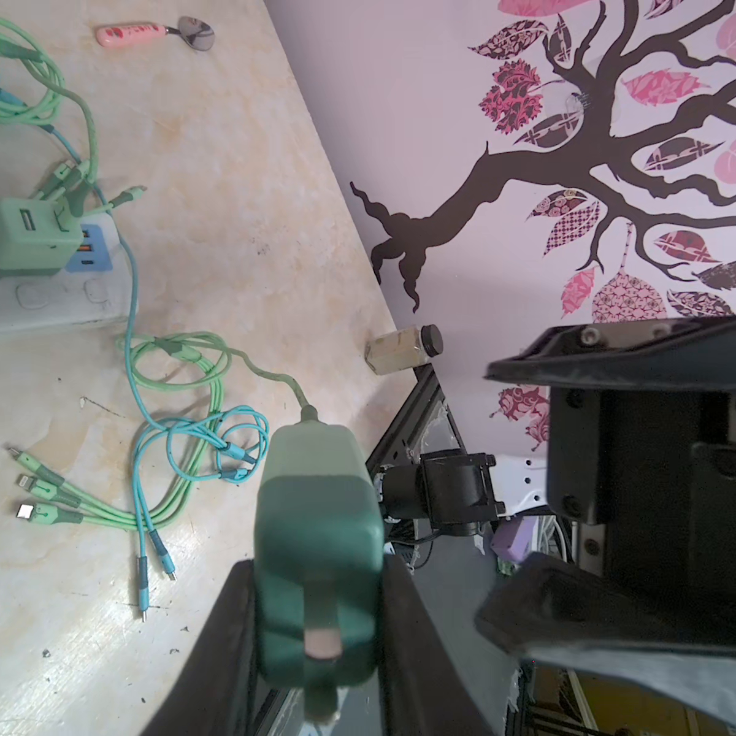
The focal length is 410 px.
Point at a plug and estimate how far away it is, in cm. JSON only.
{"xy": [29, 246], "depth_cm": 23.0}
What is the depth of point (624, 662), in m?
0.105
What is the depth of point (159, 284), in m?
0.377
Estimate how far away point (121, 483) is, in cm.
30.6
